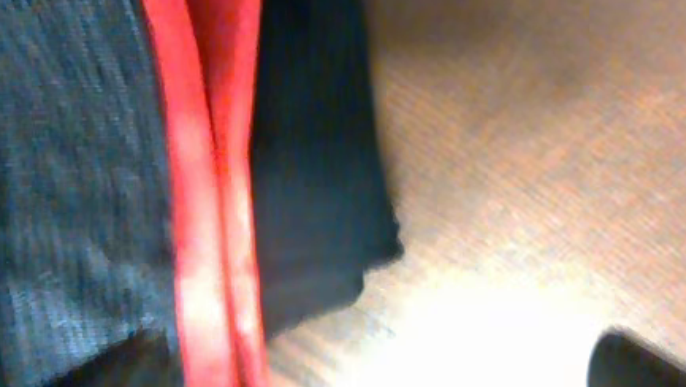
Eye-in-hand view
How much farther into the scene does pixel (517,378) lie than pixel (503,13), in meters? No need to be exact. 0.02 m
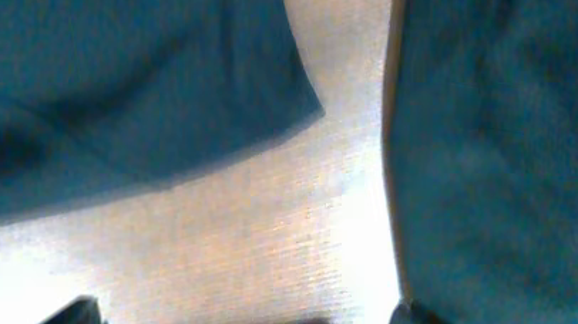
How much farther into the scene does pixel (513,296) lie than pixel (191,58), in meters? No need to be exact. 0.03 m
